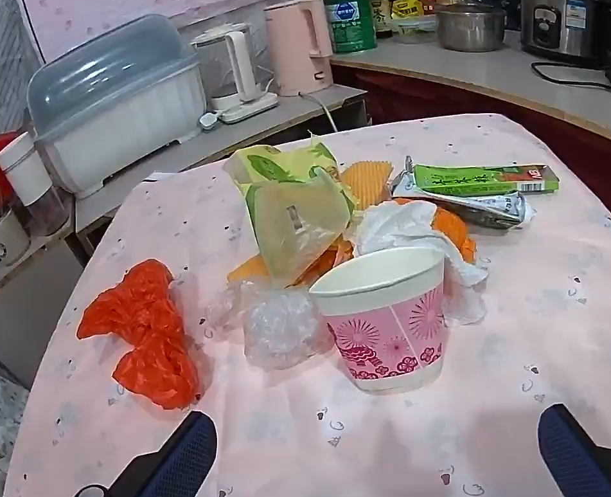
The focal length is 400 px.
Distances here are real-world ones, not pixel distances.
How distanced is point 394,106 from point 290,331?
77.4 centimetres

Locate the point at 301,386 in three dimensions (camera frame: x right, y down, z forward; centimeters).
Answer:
(-0.5, 10.1, 28.1)

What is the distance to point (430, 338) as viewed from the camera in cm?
24.1

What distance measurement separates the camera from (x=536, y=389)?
22.3 cm

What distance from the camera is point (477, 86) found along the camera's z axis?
0.626m

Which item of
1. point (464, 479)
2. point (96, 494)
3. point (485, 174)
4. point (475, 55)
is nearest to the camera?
point (96, 494)

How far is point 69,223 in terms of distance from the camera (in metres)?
0.695

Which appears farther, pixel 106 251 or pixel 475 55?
pixel 475 55

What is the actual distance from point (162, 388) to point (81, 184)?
665 millimetres

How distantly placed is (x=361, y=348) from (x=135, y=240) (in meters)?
0.410

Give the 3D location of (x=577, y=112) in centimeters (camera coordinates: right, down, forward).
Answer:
(40.9, -22.9, 48.4)

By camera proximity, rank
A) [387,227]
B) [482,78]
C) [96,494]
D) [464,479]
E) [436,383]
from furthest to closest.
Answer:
[482,78]
[387,227]
[436,383]
[464,479]
[96,494]

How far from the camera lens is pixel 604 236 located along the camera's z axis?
1.019 feet

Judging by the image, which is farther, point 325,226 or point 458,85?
point 458,85

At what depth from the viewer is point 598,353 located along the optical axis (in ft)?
0.738

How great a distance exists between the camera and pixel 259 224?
0.874 ft

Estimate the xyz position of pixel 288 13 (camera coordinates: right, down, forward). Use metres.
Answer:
(-0.063, -0.550, 0.810)

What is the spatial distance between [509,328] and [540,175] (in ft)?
0.687

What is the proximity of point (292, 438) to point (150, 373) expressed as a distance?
0.118m

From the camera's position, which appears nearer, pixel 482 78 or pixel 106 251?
pixel 106 251

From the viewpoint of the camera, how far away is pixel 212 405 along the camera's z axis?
0.289m

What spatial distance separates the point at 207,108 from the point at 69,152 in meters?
0.357

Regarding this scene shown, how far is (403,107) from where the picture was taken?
879mm
